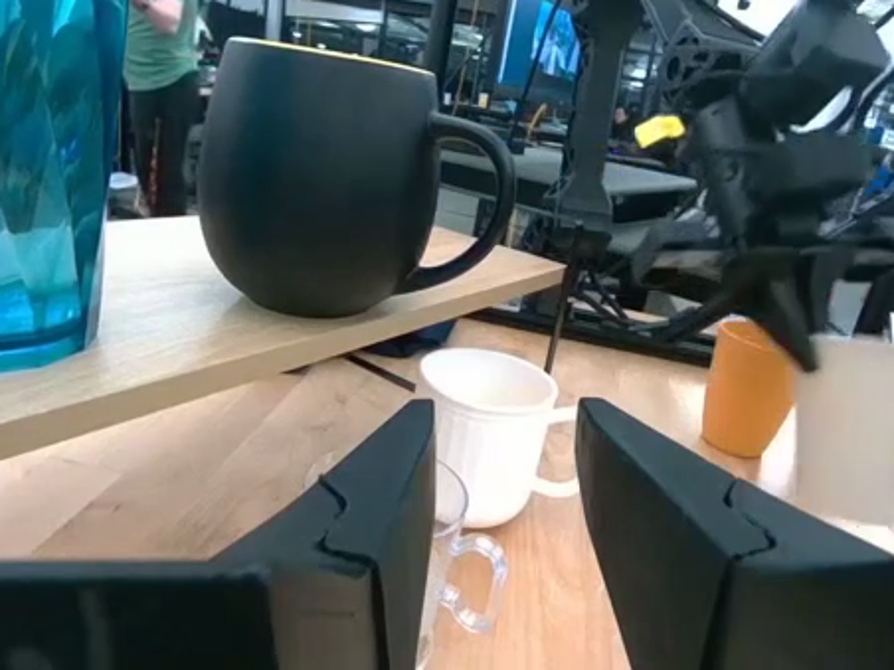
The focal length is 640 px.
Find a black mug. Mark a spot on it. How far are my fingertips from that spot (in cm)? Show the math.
Where the fingertips would meet: at (508, 434), depth ≈ 11.0 cm
Black mug: at (323, 129), depth ≈ 23.2 cm
Forward = object depth − fingertip depth = 23.2 − 11.0 = 12.2 cm
Right of the fingertips ≈ -5.6 cm
Down from the fingertips ≈ -8.9 cm
Straight-line distance = √(forward² + right² + down²) = √(12.2² + (-5.6)² + (-8.9)²) = 16.1 cm
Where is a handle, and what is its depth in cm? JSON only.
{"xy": [447, 127], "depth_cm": 25.9}
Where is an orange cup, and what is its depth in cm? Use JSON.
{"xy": [750, 372], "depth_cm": 52.5}
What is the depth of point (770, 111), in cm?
42.1
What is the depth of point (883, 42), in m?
0.416
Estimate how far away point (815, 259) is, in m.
0.401
